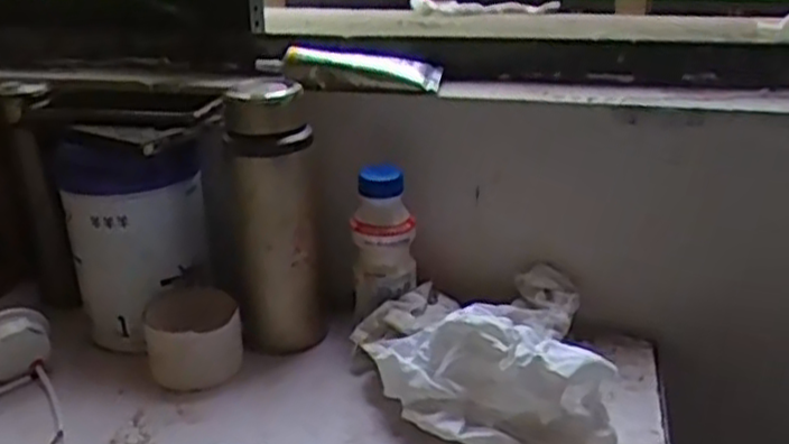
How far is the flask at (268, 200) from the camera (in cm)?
72.6
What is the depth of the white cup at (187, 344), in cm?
70.8
